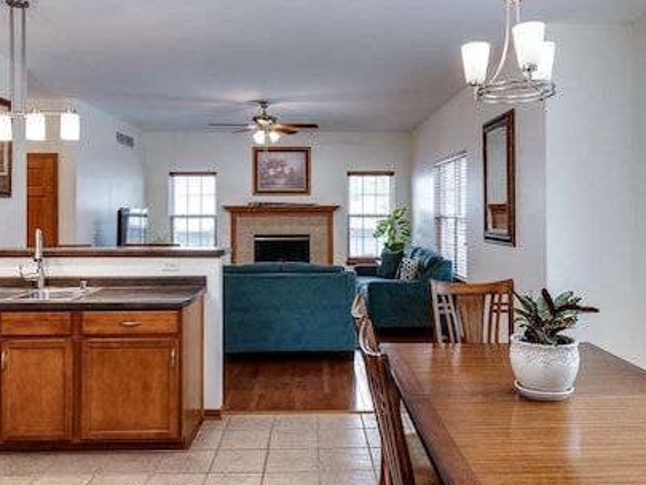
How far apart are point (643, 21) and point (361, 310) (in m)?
3.14

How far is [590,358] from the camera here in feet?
8.00

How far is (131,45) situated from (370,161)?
537cm

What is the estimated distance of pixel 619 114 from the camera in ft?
12.7

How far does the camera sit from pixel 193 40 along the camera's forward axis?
162 inches

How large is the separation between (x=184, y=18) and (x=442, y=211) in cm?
447

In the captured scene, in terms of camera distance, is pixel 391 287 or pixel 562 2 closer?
pixel 562 2

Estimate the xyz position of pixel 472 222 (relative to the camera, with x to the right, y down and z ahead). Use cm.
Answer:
(147, -20, 566)

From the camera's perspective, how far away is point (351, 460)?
3.23 metres

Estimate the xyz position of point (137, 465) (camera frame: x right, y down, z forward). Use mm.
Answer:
(-1001, 1200, 3194)

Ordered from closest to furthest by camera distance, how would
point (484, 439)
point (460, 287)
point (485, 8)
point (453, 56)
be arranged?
point (484, 439) → point (460, 287) → point (485, 8) → point (453, 56)

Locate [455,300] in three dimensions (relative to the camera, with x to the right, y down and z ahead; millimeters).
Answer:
(659, 286, 2891)

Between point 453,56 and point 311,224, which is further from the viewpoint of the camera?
point 311,224

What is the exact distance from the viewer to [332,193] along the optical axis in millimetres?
9158

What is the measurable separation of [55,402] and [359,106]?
4758mm

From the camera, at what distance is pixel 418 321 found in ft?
21.2

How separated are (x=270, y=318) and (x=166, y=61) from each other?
7.88 ft

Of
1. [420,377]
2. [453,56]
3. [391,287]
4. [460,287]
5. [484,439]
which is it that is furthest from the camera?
[391,287]

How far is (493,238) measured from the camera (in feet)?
16.3

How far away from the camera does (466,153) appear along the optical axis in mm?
5745

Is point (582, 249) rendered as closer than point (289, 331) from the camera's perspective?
Yes

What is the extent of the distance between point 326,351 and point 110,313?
8.57 ft

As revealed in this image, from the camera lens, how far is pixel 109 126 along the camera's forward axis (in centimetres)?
731
